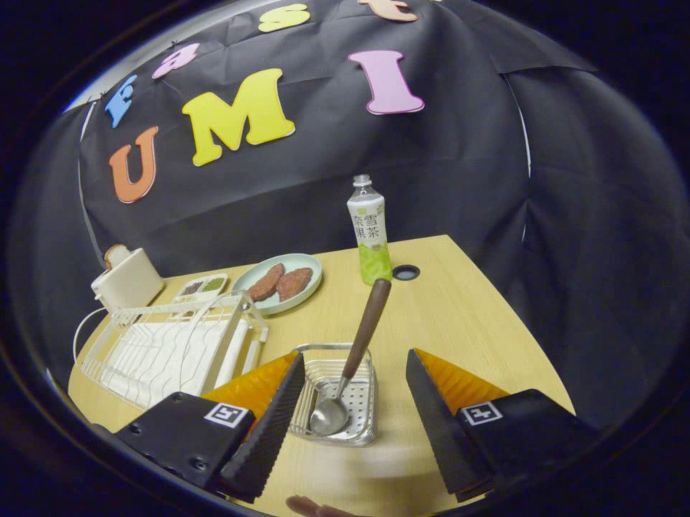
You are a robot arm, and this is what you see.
Measured point to point, the wooden table at (451, 316) and pixel (295, 263) are 36.6cm apart.
Of pixel (295, 263) and pixel (262, 343), the camera is farther from pixel (295, 263).
The wooden table at (451, 316) appears at a camera distance of 31.3cm.
